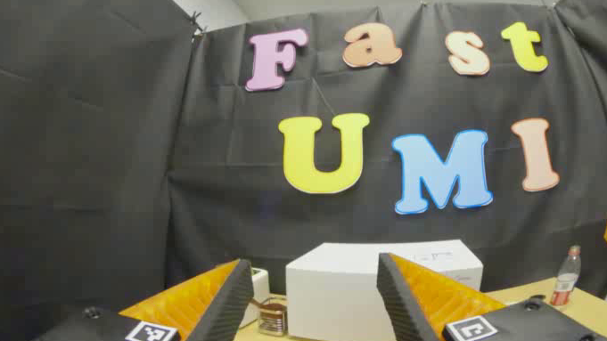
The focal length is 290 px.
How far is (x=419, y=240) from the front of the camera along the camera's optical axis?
36.16 inches

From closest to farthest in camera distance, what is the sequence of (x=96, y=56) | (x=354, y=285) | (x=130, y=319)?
(x=130, y=319) → (x=354, y=285) → (x=96, y=56)

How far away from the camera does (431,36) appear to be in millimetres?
1016

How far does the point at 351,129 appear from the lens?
1048 mm

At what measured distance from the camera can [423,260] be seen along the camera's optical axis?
575mm

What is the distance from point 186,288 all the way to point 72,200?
90.1 centimetres

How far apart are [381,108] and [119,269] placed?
120.9cm

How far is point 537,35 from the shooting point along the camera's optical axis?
2.769 ft

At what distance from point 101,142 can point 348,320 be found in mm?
975

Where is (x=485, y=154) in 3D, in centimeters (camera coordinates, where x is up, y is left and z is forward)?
(4.5, -66.3, 89.1)

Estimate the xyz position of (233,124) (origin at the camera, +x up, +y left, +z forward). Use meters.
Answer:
(0.218, 0.297, 1.171)

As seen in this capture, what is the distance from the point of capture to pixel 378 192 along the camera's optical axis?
991mm

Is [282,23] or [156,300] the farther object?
[282,23]

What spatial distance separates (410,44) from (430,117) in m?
0.393

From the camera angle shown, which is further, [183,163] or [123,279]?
[183,163]

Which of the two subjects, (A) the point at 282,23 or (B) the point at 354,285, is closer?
(B) the point at 354,285

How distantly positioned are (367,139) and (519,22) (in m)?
1.027

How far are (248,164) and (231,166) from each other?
0.237 ft

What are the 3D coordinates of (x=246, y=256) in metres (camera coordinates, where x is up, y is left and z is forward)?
(-0.387, 0.220, 1.054)

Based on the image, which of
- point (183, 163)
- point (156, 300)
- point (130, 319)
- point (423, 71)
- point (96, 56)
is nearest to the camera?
point (130, 319)

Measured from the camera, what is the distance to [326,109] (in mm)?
1090

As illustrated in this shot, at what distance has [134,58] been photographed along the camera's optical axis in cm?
94.4

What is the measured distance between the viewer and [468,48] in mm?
946
